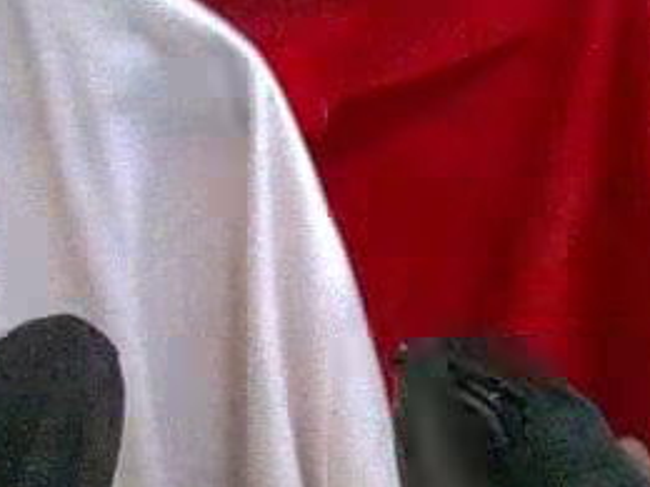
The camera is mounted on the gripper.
Is the spot at pixel column 111, row 353 more in the foreground than the spot at pixel column 186, row 168? (Y/N)
Y
How far into the scene is the spot at pixel column 503, row 46, counting from the camera? Tell me briefly.
Approximately 31.6 cm.
Tell me the distance from the viewpoint to the spot at pixel column 488, row 106. Tell me briefly.
32.5 cm from the camera.
Please give distance of the spot at pixel column 503, row 46 from the spot at pixel column 111, row 353. Tell me briefly.
Looks like 24.3 cm.
Depth to the spot at pixel column 141, row 453, please. Tell me briefly.
Looks like 31.3 cm.
